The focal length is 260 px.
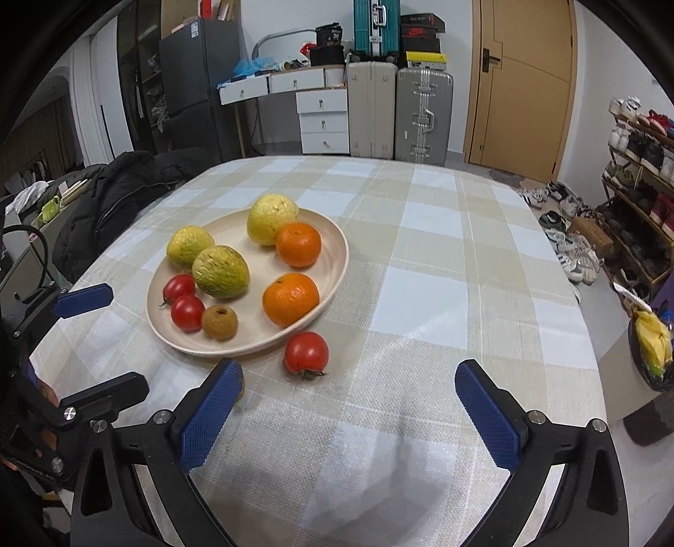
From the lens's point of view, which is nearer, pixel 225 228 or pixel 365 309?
pixel 365 309

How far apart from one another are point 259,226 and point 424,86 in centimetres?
184.2

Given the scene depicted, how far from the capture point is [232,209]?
1.349 feet

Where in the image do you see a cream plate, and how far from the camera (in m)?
(333, 248), 0.281 m

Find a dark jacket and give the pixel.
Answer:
(121,201)

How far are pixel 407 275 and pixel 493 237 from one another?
0.543ft

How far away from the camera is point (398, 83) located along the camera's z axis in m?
1.36

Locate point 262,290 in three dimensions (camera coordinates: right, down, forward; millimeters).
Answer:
(-87, 0, 250)

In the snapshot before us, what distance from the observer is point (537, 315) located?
225 mm

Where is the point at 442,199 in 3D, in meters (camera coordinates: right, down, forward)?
(0.161, -0.158, 0.404)

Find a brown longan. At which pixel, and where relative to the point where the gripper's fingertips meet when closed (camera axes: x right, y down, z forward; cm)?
(219, 322), offset (-10.8, -1.1, 6.5)

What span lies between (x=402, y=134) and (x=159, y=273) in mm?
1933

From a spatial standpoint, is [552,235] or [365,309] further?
[552,235]

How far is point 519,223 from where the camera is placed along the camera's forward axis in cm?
36.1

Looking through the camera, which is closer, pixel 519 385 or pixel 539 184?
pixel 519 385

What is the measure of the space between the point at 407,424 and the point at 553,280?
27.3 cm

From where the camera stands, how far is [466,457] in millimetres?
140

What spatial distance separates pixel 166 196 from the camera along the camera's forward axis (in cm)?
76.3

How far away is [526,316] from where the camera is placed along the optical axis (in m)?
0.23

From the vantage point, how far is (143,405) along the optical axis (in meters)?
0.16
